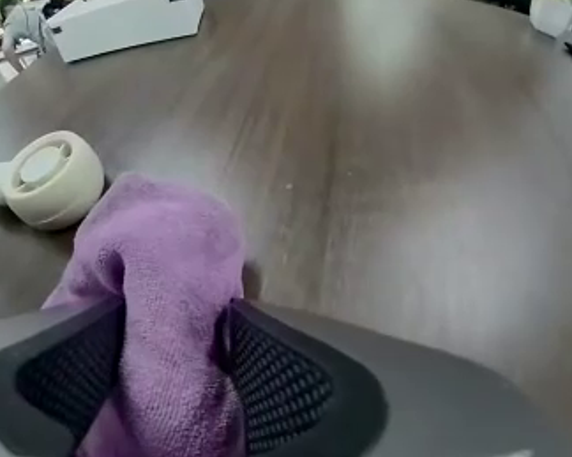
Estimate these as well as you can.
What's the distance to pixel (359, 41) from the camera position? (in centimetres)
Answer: ~29.3 cm
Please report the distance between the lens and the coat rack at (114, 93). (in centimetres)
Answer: I can't find the coat rack in this picture.
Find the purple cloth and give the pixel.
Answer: (161, 313)
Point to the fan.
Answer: (45, 177)
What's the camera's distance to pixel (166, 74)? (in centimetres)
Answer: ~25.2 cm
